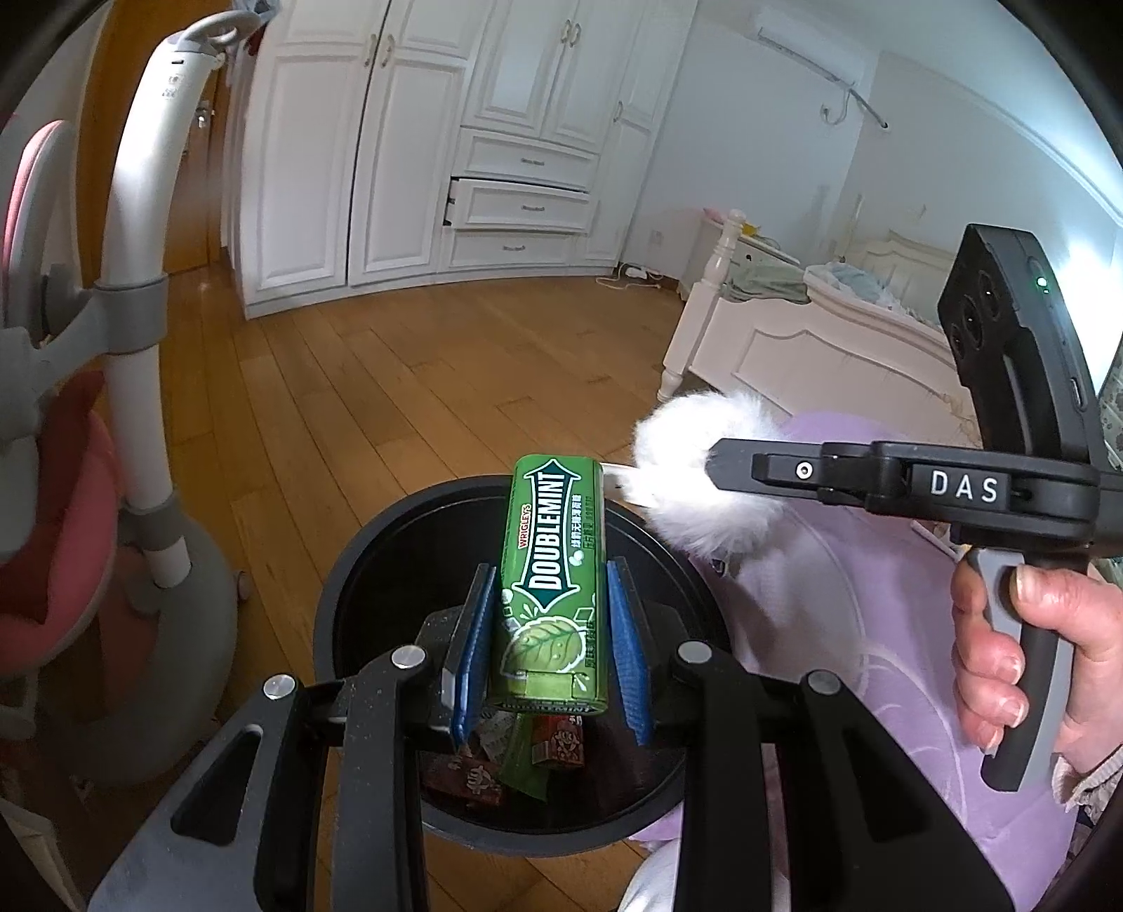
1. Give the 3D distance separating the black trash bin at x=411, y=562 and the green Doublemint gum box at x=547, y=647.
26.1 centimetres.
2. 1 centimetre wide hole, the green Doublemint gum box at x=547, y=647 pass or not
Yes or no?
No.
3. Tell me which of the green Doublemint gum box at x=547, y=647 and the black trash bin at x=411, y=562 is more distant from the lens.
The black trash bin.
